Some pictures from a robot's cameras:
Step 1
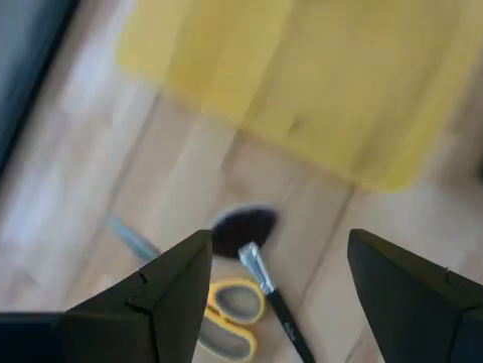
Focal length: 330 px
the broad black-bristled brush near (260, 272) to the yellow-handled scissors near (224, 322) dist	5.5 cm
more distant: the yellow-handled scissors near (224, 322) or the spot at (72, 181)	the spot at (72, 181)
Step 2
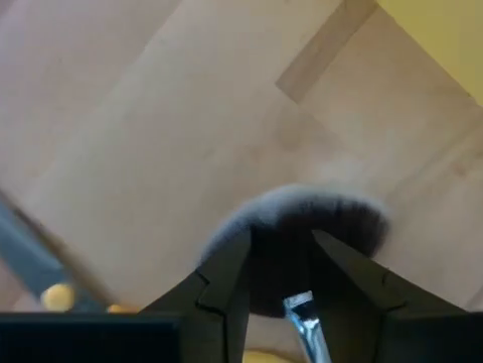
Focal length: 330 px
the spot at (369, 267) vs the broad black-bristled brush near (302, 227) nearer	the spot at (369, 267)
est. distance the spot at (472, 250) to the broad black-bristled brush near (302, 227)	7.1 cm
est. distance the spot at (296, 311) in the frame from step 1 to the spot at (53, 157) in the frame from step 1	30.3 cm
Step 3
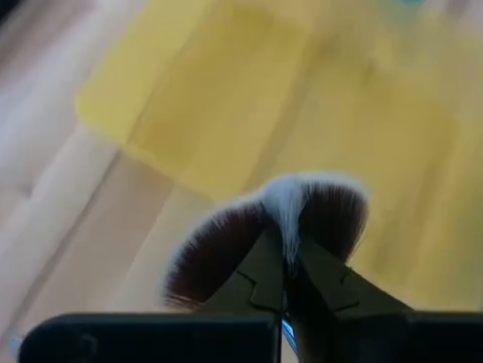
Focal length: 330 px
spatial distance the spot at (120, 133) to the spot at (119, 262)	9.5 cm
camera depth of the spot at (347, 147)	25.9 cm
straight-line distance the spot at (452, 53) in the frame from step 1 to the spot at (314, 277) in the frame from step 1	22.2 cm
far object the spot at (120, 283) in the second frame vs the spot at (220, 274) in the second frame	the spot at (120, 283) in the second frame
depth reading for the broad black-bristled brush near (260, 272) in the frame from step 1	29.2 cm
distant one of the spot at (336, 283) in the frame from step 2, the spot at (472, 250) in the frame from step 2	the spot at (472, 250) in the frame from step 2
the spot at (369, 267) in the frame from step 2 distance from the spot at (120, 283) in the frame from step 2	9.4 cm
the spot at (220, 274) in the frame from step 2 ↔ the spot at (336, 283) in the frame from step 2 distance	2.9 cm
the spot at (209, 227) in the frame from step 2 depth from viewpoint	12.5 cm
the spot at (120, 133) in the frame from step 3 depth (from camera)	24.9 cm
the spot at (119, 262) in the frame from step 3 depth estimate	22.7 cm
